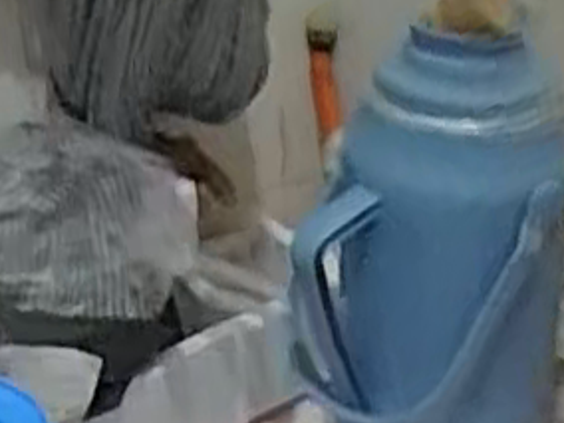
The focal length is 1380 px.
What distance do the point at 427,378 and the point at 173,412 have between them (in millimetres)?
252

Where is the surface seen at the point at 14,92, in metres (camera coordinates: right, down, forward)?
(-0.222, -0.099, 1.156)

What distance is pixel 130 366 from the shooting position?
1.072 m

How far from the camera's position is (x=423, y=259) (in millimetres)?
923

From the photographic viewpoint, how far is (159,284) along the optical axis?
1.011 metres

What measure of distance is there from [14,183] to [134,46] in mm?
143

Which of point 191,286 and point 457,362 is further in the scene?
point 191,286

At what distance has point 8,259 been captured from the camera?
98.6 centimetres

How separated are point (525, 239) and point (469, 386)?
11.5cm

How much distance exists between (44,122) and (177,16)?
7.40 inches

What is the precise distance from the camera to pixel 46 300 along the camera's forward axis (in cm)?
99.8

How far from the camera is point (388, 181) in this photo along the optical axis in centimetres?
89.7

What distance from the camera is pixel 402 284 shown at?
3.123ft

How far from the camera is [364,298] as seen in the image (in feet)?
3.242

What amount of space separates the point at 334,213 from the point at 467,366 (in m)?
0.134

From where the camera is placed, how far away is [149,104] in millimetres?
1144

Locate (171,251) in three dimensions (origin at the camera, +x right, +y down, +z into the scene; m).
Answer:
(-0.079, 0.028, 0.986)

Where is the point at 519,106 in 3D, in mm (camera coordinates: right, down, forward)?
(148, -65, 863)

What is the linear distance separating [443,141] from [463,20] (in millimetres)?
82
